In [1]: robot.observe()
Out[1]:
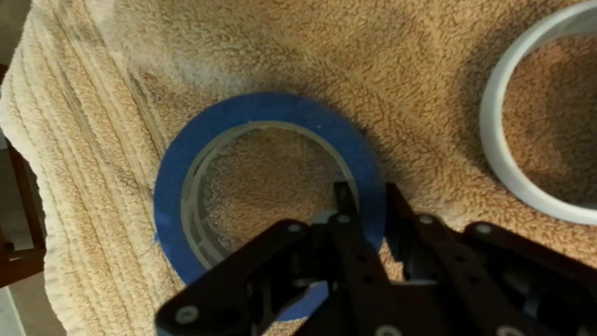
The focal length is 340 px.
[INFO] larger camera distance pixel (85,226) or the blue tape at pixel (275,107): Pixel (85,226).
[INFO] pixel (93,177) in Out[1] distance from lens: 0.208 m.
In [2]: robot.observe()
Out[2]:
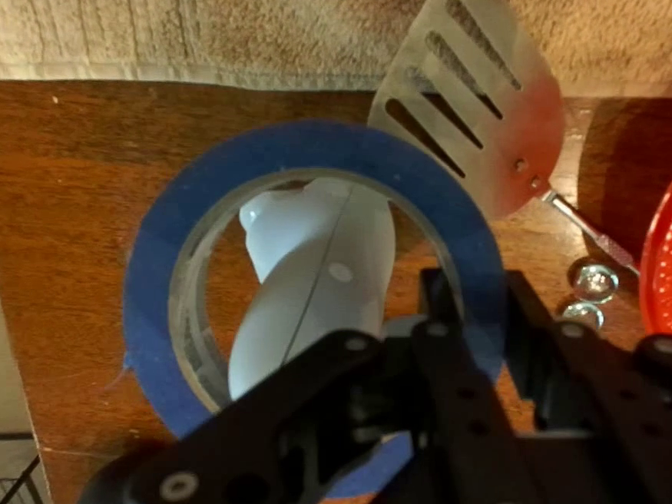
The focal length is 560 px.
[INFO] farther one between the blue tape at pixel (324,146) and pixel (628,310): Pixel (628,310).
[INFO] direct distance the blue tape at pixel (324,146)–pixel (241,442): 0.083 m.
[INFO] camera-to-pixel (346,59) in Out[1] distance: 0.175 m.
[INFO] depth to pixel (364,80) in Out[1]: 0.173 m.
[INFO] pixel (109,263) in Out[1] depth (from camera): 0.207 m.
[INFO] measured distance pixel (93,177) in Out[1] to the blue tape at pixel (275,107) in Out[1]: 0.129 m.
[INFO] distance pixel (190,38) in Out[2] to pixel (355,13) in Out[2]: 0.067 m.
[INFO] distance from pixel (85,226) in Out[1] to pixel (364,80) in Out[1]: 0.185 m.
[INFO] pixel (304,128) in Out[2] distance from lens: 0.149 m.
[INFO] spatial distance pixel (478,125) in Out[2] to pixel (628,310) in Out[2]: 0.117 m.
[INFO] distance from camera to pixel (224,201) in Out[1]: 0.189 m.
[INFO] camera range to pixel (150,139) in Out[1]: 0.198 m.
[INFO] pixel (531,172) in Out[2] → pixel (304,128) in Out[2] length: 0.114 m.
